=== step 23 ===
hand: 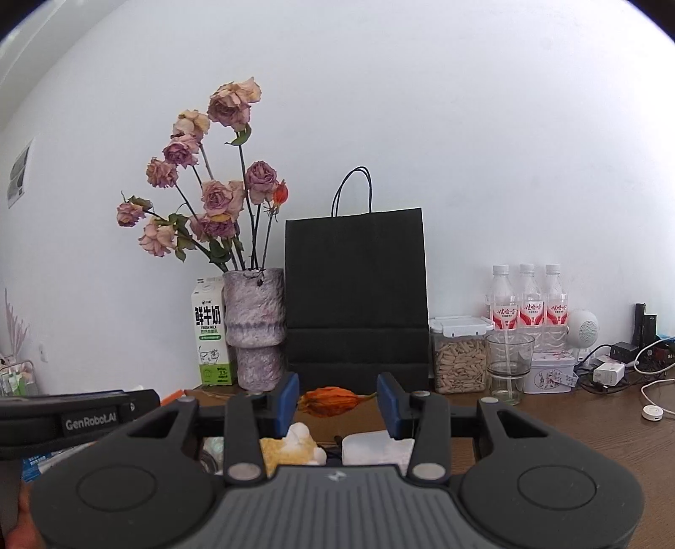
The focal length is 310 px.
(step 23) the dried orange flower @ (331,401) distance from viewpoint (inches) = 5
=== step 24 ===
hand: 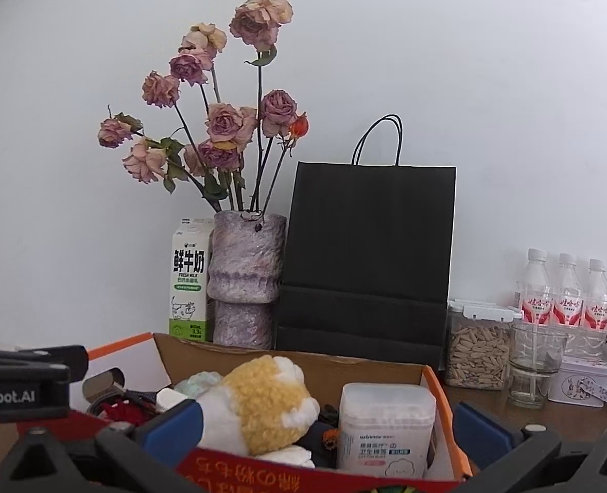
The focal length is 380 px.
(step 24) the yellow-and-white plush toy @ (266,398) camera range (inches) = 8
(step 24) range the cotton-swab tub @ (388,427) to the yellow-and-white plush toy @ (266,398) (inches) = 3
